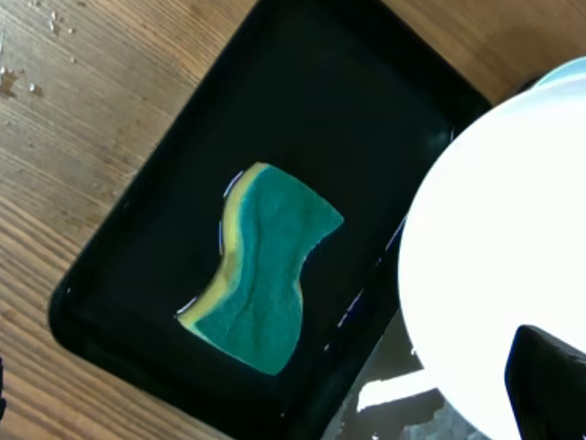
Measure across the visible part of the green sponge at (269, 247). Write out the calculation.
True size ≈ 11.9 cm
Endpoints: (226, 353), (297, 179)
Size in the image = √((297 − 226)² + (353 − 179)²) = 188 px
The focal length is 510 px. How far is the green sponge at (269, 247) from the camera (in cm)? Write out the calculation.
Depth = focal length × true size ÷ size in the image = 510 × 11.9 ÷ 188 = 32.3 cm
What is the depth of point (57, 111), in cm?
29.8
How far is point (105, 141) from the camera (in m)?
0.307
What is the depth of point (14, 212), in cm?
29.3
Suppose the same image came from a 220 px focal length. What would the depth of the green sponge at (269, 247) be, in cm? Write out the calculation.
Depth = focal length × true size ÷ size in the image = 220 × 11.9 ÷ 188 = 13.9 cm
